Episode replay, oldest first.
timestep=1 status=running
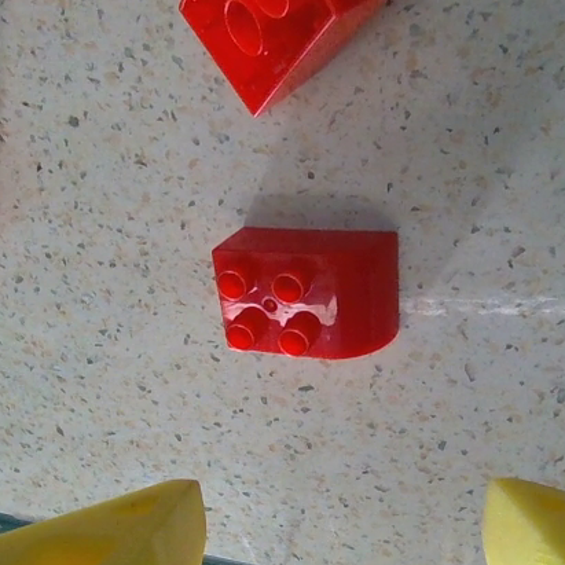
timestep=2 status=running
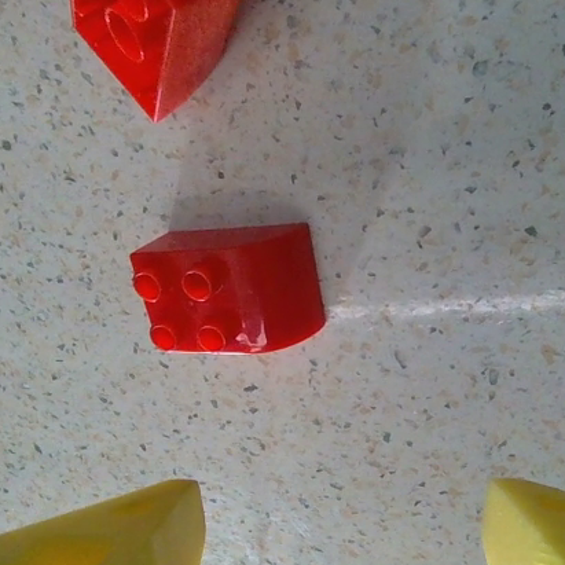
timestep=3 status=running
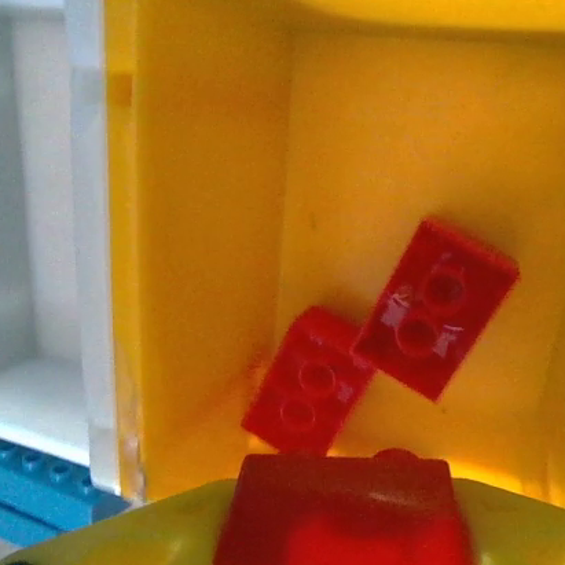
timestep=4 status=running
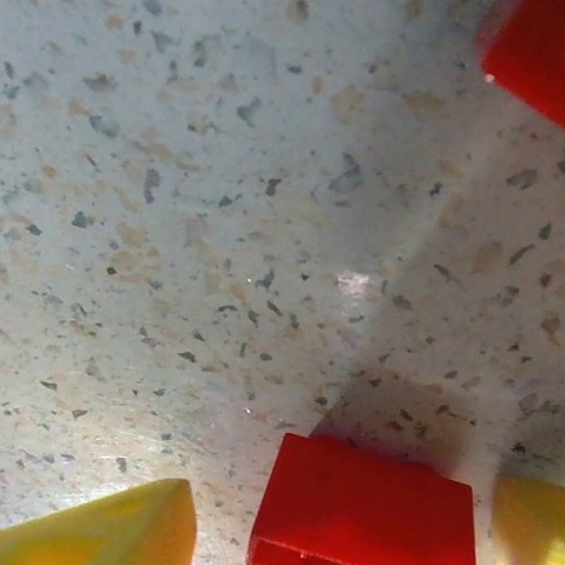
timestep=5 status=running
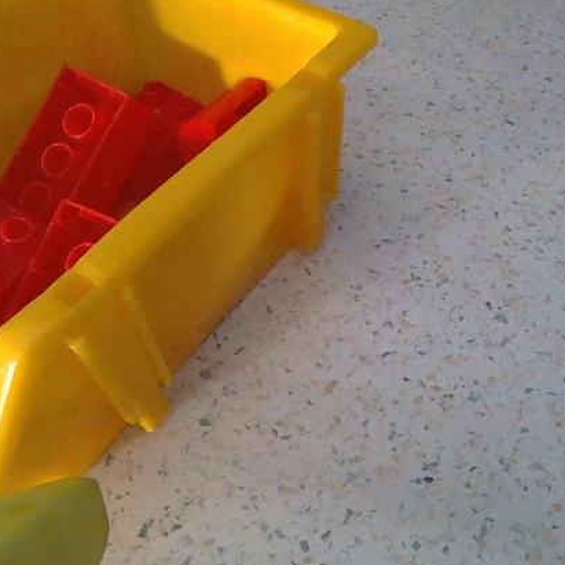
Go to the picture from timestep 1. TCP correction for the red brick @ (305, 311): 0.9 cm left / 0.7 cm up
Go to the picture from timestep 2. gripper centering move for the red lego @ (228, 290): 3.0 cm left / 1.2 cm up
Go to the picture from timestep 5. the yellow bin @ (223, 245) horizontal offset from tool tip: 3.5 cm left
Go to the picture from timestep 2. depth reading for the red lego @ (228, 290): 14.3 cm
